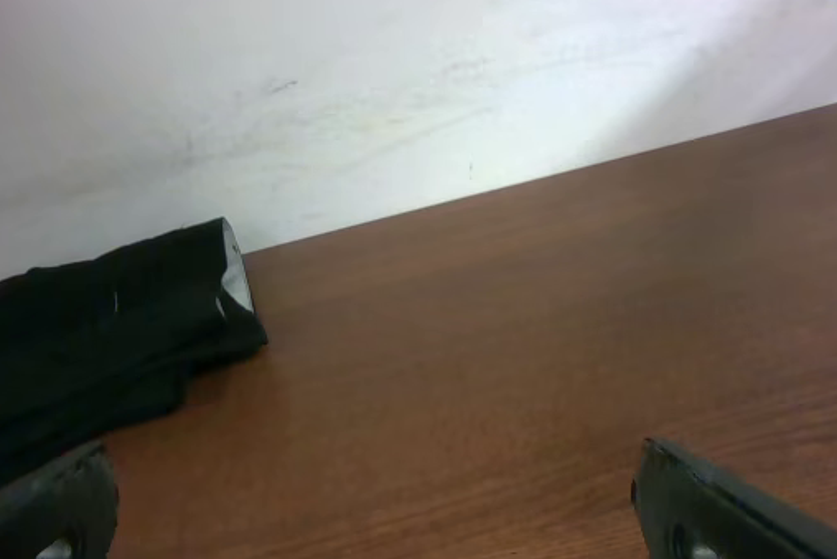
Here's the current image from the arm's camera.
Sideways, where's the dark fabric garment located at [68, 358] compared to the fingertips? A rough figure will do. Reply in plain English. Answer: The left/right gap between the gripper fingers and the dark fabric garment located at [68, 358] measures 265 mm left.
how far forward along the approach axis is the dark fabric garment located at [68, 358] relative to the finger tips
A rough figure will do. Reply in plain English. Answer: Counting only the direction the gripper points, the dark fabric garment located at [68, 358] is ahead of the jaw tips by 305 mm.
